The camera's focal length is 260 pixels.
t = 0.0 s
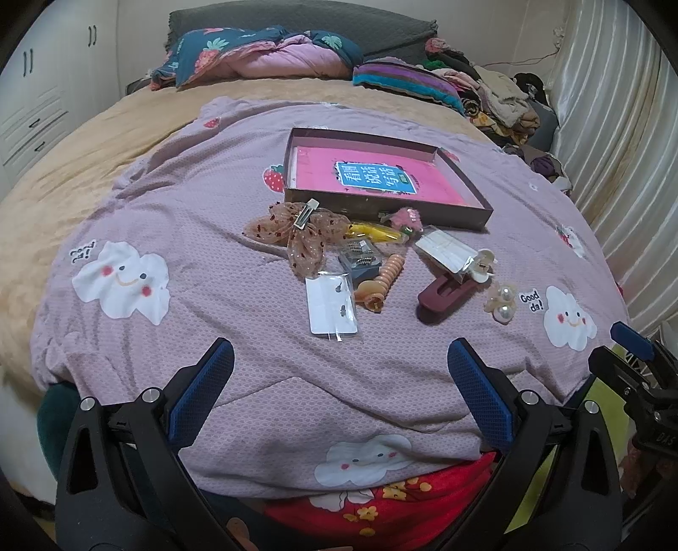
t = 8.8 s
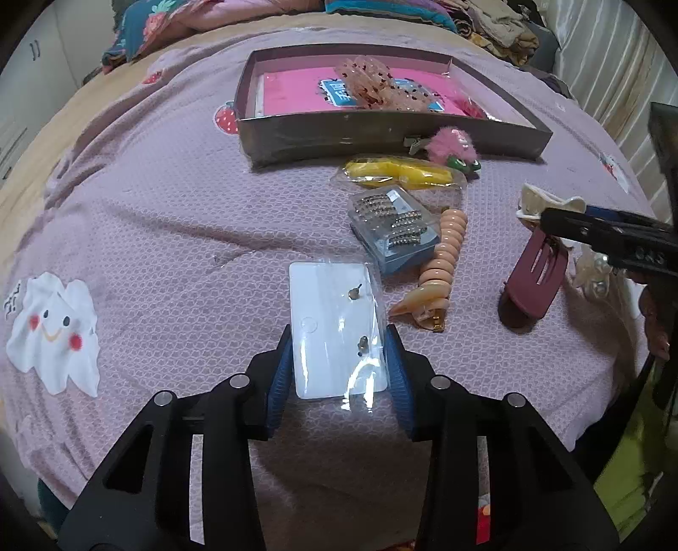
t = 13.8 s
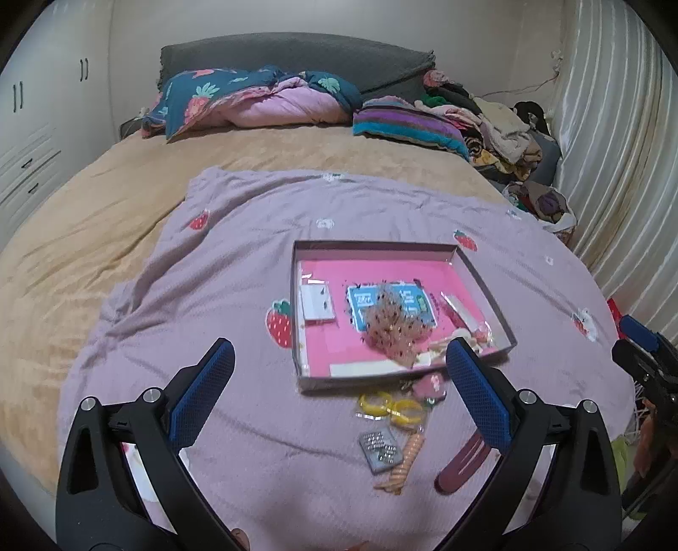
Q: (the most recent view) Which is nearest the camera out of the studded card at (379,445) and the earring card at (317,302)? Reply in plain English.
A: The studded card is nearer the lens.
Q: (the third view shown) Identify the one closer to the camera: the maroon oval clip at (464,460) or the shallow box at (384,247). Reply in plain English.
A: I'd say the maroon oval clip.
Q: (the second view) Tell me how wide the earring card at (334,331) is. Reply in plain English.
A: Looks like 4.1 centimetres.
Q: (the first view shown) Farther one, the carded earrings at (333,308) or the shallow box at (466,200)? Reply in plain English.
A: The shallow box is farther.
